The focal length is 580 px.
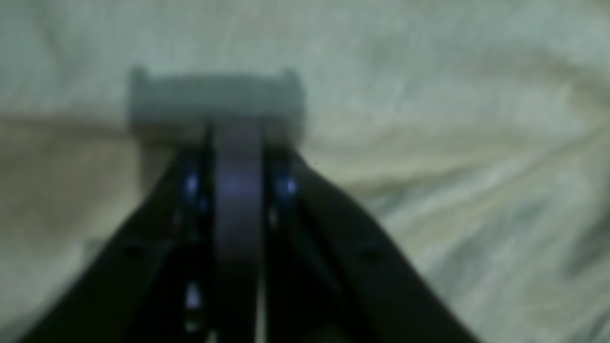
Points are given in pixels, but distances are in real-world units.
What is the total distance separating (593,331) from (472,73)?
0.07 metres

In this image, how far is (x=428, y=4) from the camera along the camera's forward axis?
0.13 metres

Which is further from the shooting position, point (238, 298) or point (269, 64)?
point (269, 64)

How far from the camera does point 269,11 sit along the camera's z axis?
0.407 feet

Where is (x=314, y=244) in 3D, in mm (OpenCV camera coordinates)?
(1, 11, 87)

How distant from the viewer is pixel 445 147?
0.14 meters

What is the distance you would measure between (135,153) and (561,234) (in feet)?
0.33

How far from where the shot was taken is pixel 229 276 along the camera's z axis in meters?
0.09

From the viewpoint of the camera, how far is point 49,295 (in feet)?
0.45

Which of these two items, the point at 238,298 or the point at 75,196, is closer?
the point at 238,298

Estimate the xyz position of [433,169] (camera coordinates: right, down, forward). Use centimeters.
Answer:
(2.9, 0.0, 13.6)

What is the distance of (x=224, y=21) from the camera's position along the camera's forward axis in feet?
0.41

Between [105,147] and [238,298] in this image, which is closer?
[238,298]

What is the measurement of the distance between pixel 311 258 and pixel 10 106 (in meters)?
0.08

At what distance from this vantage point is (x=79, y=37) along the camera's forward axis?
122 millimetres

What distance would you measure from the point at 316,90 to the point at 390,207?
0.03m

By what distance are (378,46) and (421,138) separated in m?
0.02

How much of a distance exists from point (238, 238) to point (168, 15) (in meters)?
0.06

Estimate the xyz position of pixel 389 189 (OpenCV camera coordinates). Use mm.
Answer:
(19, 4, 137)

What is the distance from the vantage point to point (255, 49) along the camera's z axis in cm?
12.6

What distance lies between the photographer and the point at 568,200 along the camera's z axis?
14.0 centimetres
